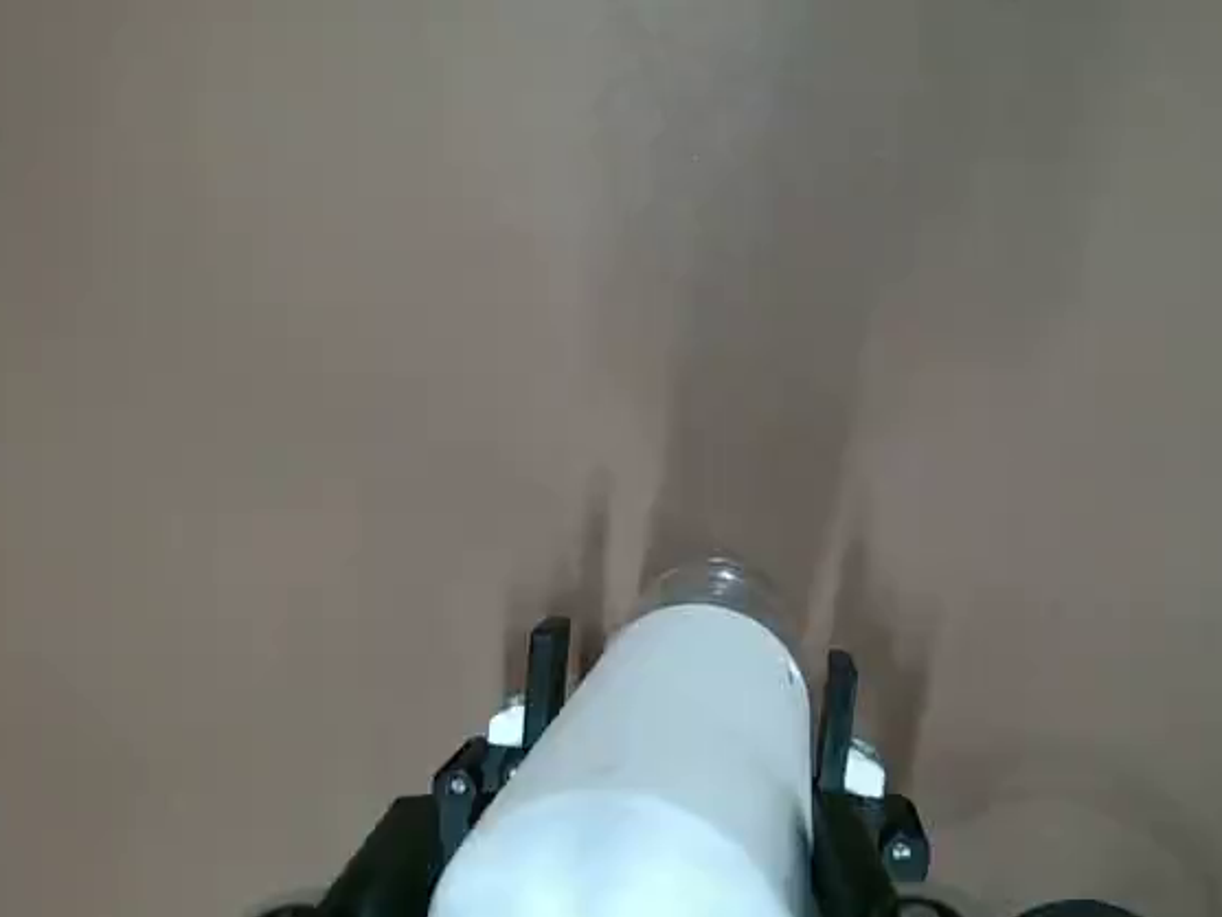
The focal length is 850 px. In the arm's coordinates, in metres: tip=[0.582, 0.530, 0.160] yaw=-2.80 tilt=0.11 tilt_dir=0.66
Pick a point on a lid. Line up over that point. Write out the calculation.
Lid: at (628, 845)
Where the gripper would land: (629, 814)
Gap right in the image ≈ 0.007 m
Gap up in the image ≈ 0.016 m (measured in the arm's xy plane; from this camera angle, the point appears below the landing spot)
Image right, in the arm's axes = (cos(yaw), sin(yaw)) = (cos(-2.80), sin(-2.80)) = (-0.942, -0.335)
Image up, in the arm's axes = (-sin(yaw), cos(yaw)) = (0.335, -0.942)
Move = gap right × image right + gap up × image up = 0.007 × (-0.942, -0.335) + 0.016 × (0.335, -0.942) = (-0.001, -0.017) m
Goal = tip + move = (0.582, 0.530) + (-0.001, -0.017) = (0.581, 0.513) m
Length of the move = √((-0.001)² + (-0.017)²) = 0.017 m
Already lined up (within 0.02 m)? 0.017 < 0.02, so yes
